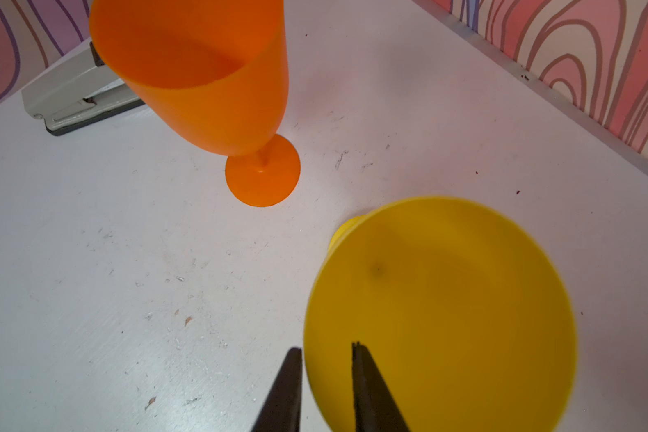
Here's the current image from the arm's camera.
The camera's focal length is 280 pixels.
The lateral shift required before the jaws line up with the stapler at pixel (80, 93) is 0.23 m left.
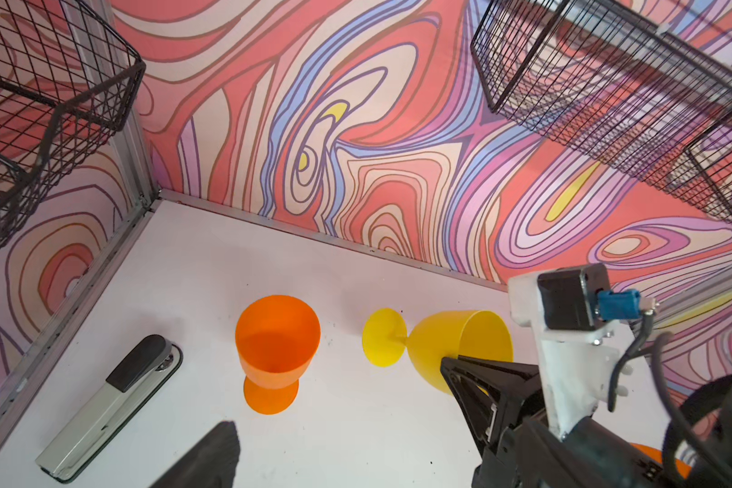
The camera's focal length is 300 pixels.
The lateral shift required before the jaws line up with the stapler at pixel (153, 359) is 0.26 m left.
